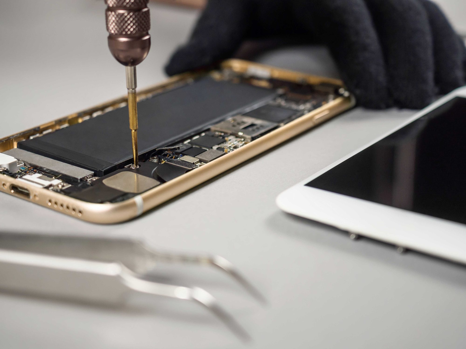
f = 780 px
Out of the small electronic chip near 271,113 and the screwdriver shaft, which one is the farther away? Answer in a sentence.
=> For the small electronic chip near 271,113 versus the screwdriver shaft, the deeper object is the small electronic chip.
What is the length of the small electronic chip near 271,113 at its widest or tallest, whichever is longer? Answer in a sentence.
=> At full length, the small electronic chip near 271,113 measures close to 0.9 inches.
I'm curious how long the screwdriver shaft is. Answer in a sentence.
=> Judging from the image, the screwdriver shaft is about 1.4 inches long.
